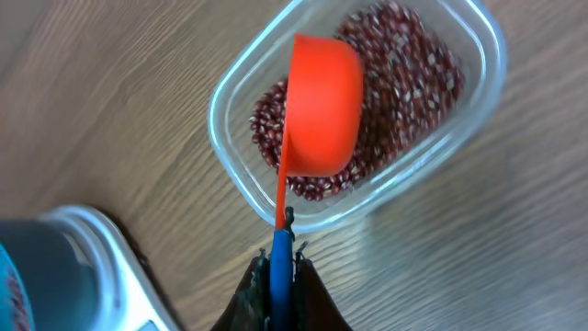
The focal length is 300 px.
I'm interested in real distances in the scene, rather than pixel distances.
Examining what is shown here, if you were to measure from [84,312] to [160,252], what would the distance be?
0.251ft

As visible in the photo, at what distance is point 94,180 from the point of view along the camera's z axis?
335 millimetres

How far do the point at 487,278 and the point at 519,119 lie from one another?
0.111m

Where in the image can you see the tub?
(219, 129)

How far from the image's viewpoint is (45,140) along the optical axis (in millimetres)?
362

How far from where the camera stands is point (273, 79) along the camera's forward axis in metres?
0.207

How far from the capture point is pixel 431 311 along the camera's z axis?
219 mm

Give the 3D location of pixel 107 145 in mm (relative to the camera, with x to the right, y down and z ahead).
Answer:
(-202, -20, 326)

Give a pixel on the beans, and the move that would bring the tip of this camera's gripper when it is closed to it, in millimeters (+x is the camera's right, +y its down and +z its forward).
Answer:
(403, 63), offset (72, -99, 95)

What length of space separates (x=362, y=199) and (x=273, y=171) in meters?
0.072

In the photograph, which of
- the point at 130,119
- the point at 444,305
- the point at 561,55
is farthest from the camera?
the point at 130,119

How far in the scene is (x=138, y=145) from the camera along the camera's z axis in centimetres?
31.1

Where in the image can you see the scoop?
(321, 105)

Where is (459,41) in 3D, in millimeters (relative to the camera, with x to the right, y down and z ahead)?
(90, -66, 159)

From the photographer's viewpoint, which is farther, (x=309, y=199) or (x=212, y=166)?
(x=212, y=166)

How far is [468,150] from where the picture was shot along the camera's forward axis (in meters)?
0.207

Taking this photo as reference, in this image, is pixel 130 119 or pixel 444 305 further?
pixel 130 119

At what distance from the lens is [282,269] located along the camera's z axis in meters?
0.076

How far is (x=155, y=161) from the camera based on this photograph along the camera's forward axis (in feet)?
0.995

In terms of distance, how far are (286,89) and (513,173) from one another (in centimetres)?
16.5
